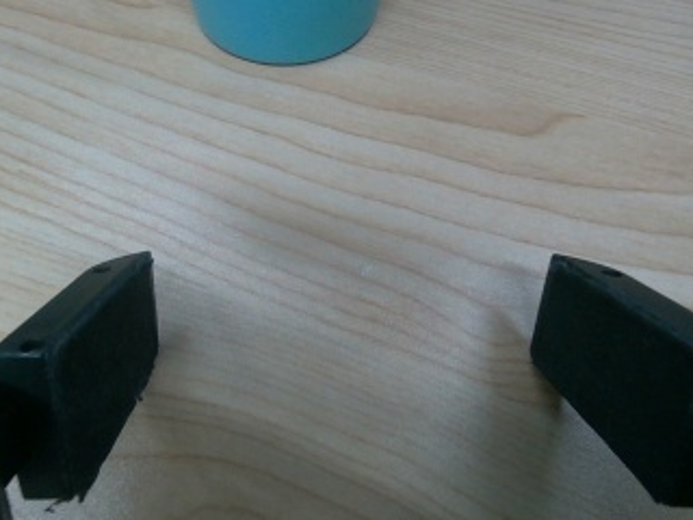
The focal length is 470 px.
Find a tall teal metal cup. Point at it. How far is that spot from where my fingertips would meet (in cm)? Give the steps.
Where the fingertips would meet: pixel (335, 287), depth ≈ 11.2 cm
Tall teal metal cup: pixel (271, 31), depth ≈ 13.1 cm
Forward = object depth - fingertip depth = 13.1 - 11.2 = 1.9 cm
Right of the fingertips ≈ -1.6 cm
Down from the fingertips ≈ -7.0 cm
Straight-line distance = sqrt(forward^2 + right^2 + down^2) = sqrt(1.9^2 + (-1.6)^2 + (-7.0)^2) = 7.4 cm
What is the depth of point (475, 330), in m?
0.104
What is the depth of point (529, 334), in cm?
10.3
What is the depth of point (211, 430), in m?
0.095
